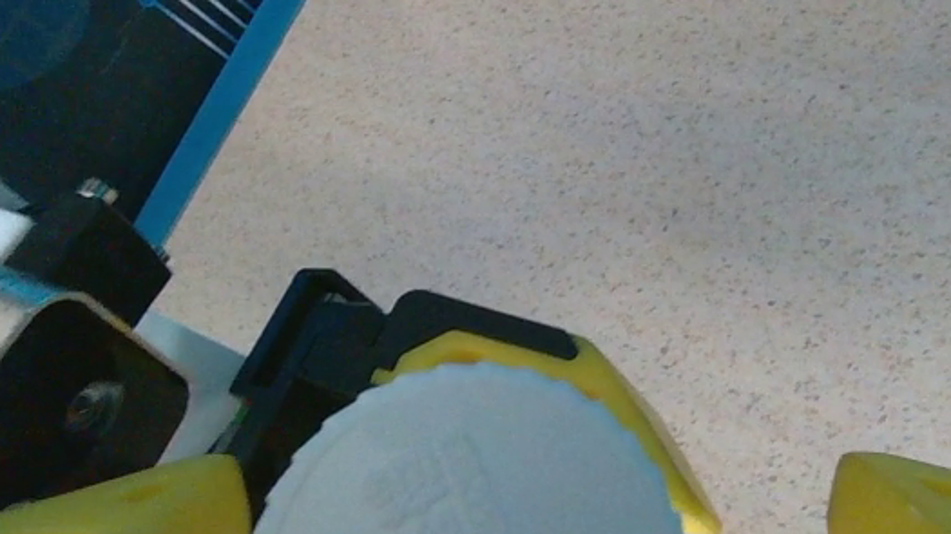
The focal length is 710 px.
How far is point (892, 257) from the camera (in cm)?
36.3
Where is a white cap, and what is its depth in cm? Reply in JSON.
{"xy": [473, 511], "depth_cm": 7.3}
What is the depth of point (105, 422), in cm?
10.4
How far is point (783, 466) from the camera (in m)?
0.346
